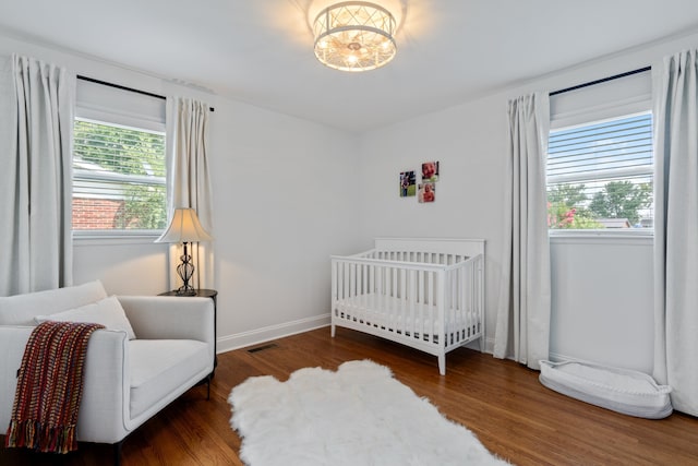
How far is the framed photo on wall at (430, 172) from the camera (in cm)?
352.1
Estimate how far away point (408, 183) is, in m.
3.737
